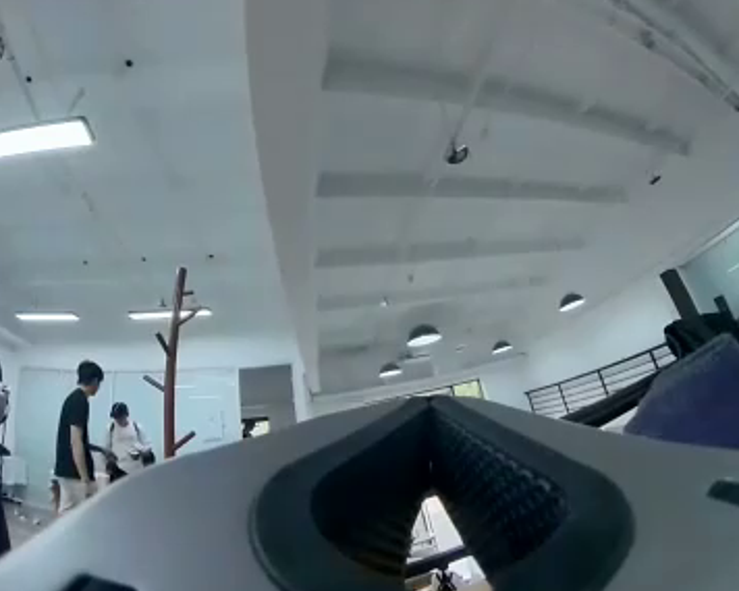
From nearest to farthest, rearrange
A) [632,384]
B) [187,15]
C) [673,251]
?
[632,384], [187,15], [673,251]

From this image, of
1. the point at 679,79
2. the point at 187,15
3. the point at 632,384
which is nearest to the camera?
the point at 632,384

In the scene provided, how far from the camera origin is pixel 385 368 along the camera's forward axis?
6853mm

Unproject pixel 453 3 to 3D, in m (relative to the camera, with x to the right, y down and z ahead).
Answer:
(0.538, -2.152, 1.661)

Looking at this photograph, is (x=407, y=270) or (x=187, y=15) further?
(x=407, y=270)

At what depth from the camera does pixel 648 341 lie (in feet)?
15.223

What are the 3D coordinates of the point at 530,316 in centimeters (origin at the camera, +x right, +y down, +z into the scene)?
(362.1, 55.4, 657.4)

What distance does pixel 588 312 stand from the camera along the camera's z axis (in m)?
6.052

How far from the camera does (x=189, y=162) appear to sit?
2.901 meters

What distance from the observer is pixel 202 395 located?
15.760 ft

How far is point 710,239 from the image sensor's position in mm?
4095

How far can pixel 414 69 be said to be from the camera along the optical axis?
87.31 inches

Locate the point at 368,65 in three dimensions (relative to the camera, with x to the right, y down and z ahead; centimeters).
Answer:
(-7.3, -187.2, 217.5)

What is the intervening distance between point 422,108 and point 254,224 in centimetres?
253.6

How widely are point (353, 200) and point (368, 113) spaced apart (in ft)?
3.907

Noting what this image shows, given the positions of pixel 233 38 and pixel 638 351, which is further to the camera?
pixel 638 351

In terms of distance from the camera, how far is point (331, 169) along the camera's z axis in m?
3.256

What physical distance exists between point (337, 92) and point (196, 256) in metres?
3.156

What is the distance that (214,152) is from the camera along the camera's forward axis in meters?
2.843

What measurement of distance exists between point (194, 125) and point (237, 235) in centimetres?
173.1

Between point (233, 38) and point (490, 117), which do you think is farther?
point (490, 117)

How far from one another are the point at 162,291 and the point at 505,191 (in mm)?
5494

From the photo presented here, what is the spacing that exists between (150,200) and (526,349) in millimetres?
7958
